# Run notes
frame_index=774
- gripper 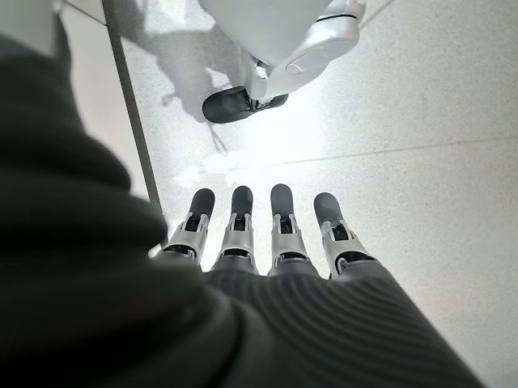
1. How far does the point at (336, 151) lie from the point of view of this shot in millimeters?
545 millimeters
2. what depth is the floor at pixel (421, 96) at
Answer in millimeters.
518 millimeters
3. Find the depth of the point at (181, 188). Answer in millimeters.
566 millimeters
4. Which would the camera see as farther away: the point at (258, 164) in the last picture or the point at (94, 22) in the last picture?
the point at (258, 164) in the last picture
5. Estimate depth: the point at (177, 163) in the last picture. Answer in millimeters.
548 millimeters
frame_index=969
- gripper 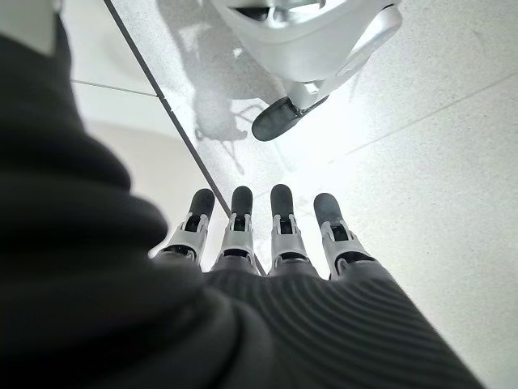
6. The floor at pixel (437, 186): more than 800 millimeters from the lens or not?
nope
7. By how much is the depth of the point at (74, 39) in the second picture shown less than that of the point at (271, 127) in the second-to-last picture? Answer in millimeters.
220 millimeters
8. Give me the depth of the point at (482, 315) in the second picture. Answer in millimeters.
584 millimeters
